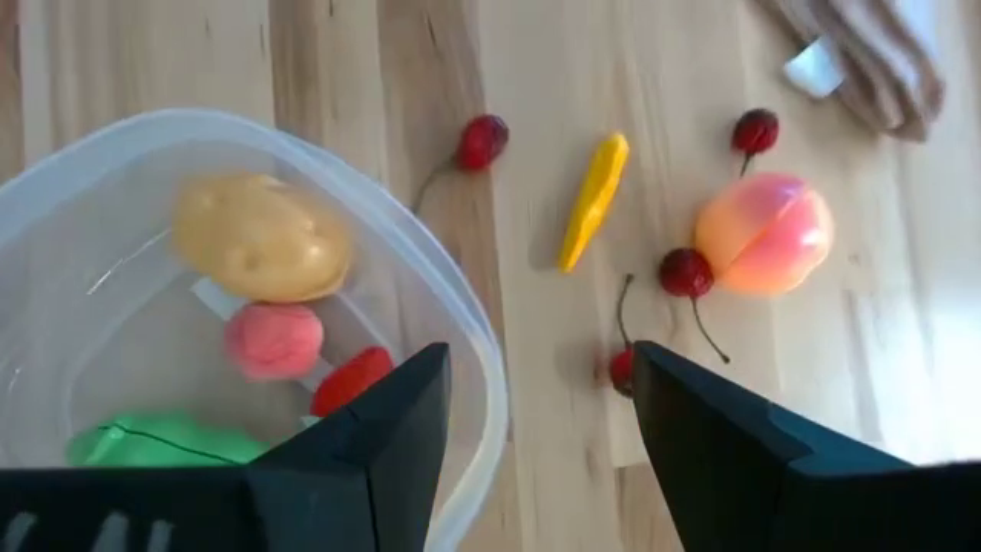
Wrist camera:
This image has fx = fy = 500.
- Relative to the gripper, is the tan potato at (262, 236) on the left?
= Yes.
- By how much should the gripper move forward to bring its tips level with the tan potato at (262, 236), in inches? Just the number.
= 2.4
